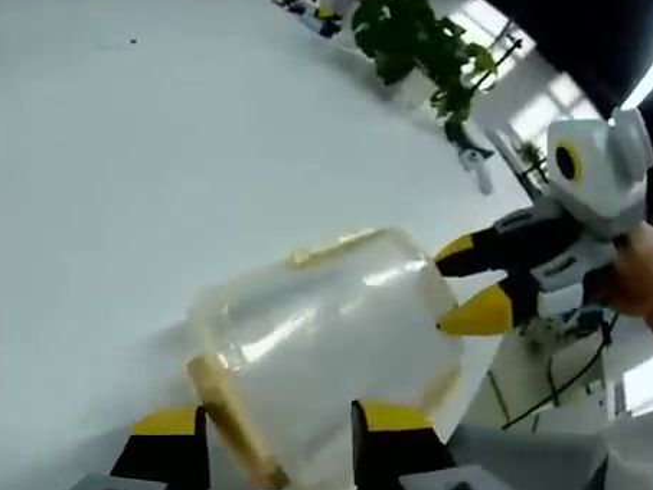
Nearer to camera: the bench seen at (30, 205), or the spot at pixel (232, 202)?
the bench seen at (30, 205)
Estimate the distance from the camera to the spot at pixel (479, 48). Answer in m.
about 0.558 metres
Estimate the camera's range to the spot at pixel (139, 216). Answer in m.
about 0.184 metres
Estimate the distance from the camera to the spot at pixel (469, 214). Answer in m.
about 0.565 metres
Determine whether the spot at pixel (33, 384) is positioned at a distance of less than 0.04 metres from the camera. Answer yes or no.
no
Could you estimate how far the spot at pixel (323, 211) is from the camera, in m?
about 0.299 metres
How long would a straight line from the bench seen at (30, 205) to the spot at pixel (277, 92) be, in m?
about 0.338 metres
